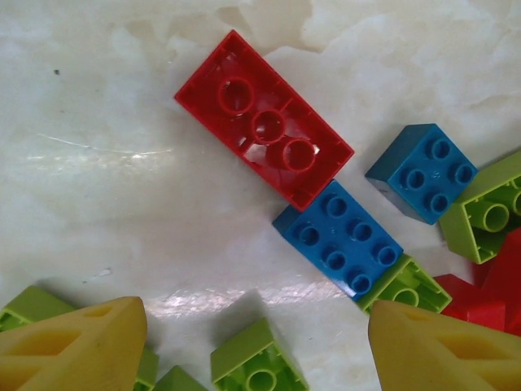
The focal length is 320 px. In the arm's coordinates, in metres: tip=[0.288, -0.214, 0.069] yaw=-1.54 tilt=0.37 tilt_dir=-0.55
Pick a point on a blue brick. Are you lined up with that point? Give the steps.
Blue brick: at (335, 234)
Going straight down, the gripper lands at: (232, 254)
Offset right in the picture ≈ 0.040 m
Offset up in the picture ≈ 0.013 m
Picture right, in the arm's axes = (cos(yaw), sin(yaw)) = (cos(-1.54), sin(-1.54)) = (0.031, -1.000)
Picture up, in the arm's axes = (-sin(yaw), cos(yaw)) = (1.000, 0.031)
Move = offset right × picture right + offset up × picture up = 0.040 × (0.031, -1.000) + 0.013 × (1.000, 0.031) = (0.014, -0.040) m
New position = tip + move = (0.288, -0.214) + (0.014, -0.040) = (0.302, -0.254) m
Distance to move = √(0.014² + (-0.040)²) = 0.042 m
Lined up (within 0.02 m)? 0.042 ≥ 0.02, so no
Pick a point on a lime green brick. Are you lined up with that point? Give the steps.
Lime green brick: at (496, 185)
Going straight down, the gripper lands at: (232, 254)
Offset right in the picture ≈ 0.113 m
Offset up in the picture ≈ 0.033 m
Picture right, in the arm's axes = (cos(yaw), sin(yaw)) = (cos(-1.54), sin(-1.54)) = (0.031, -1.000)
Picture up, in the arm's axes = (-sin(yaw), cos(yaw)) = (1.000, 0.031)
Move = offset right × picture right + offset up × picture up = 0.113 × (0.031, -1.000) + 0.033 × (1.000, 0.031) = (0.037, -0.112) m
New position = tip + move = (0.288, -0.214) + (0.037, -0.112) = (0.325, -0.326) m
Distance to move = √(0.037² + (-0.112)²) = 0.118 m
Lined up (within 0.02 m)? 0.118 ≥ 0.02, so no
